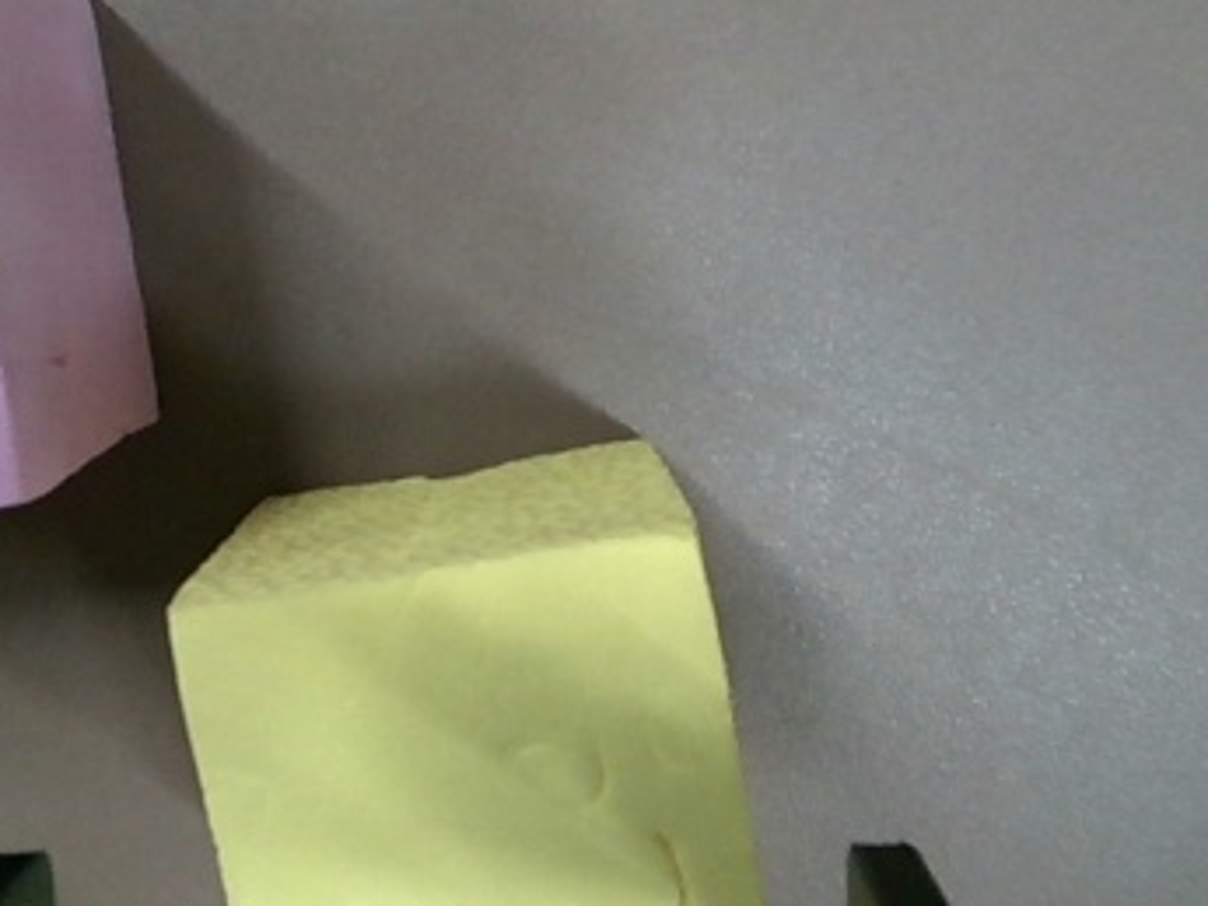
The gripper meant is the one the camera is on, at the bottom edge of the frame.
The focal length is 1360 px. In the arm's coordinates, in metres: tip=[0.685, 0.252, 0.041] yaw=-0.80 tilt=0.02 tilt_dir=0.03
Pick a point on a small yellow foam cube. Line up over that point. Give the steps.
Small yellow foam cube: at (474, 778)
Where the gripper would land: (454, 865)
Gap right in the image ≈ 0.003 m
Gap up in the image ≈ 0.016 m
Image right, in the arm's axes = (cos(yaw), sin(yaw)) = (cos(-0.80), sin(-0.80)) = (0.697, -0.717)
Image up, in the arm's axes = (-sin(yaw), cos(yaw)) = (0.717, 0.697)
Move = gap right × image right + gap up × image up = 0.003 × (0.697, -0.717) + 0.016 × (0.717, 0.697) = (0.014, 0.009) m
New position = tip + move = (0.685, 0.252) + (0.014, 0.009) = (0.699, 0.261) m
Distance to move = √(0.014² + 0.009²) = 0.017 m
Lined up already (within 0.02 m)? 0.017 < 0.02, so yes
